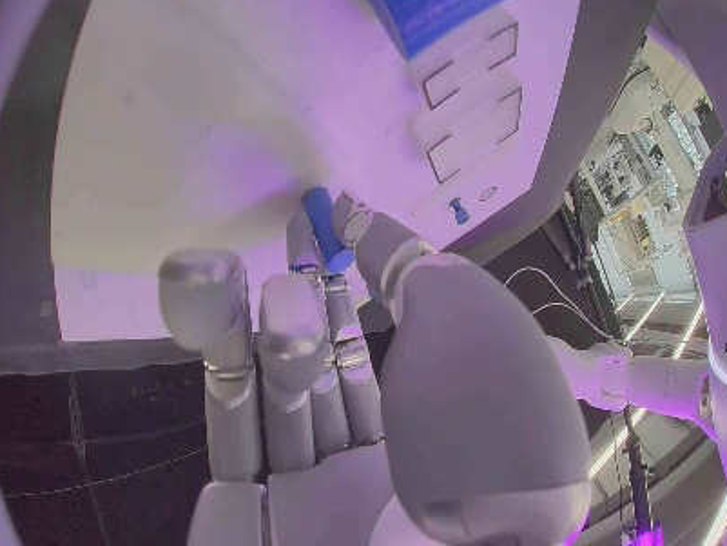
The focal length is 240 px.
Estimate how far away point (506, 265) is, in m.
0.73
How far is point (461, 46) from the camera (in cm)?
9.0
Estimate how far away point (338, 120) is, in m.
0.11
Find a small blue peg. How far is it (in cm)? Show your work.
Pixel: (327, 229)
Edges: (312, 189), (344, 271)
Size in the image = √((344 − 312)² + (271 − 189)²) = 88 px
Actual size ≈ 4.3 cm
Distance from the camera = focal length × actual size / size in the image = 240 × 4.3 / 88 = 11.7 cm
